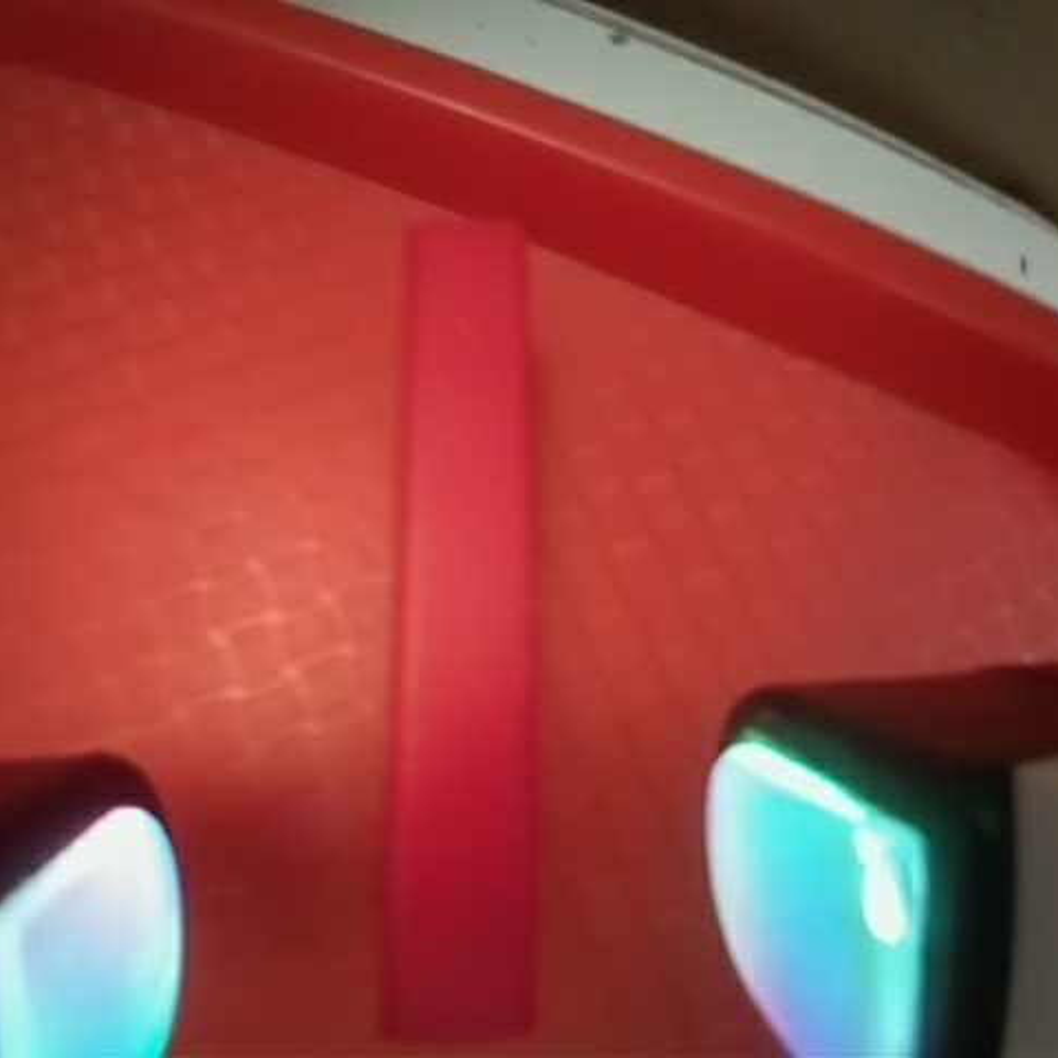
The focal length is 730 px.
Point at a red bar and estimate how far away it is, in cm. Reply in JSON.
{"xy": [457, 627], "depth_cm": 8.2}
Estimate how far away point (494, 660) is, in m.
0.082
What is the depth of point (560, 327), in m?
0.121
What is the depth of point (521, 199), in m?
0.119
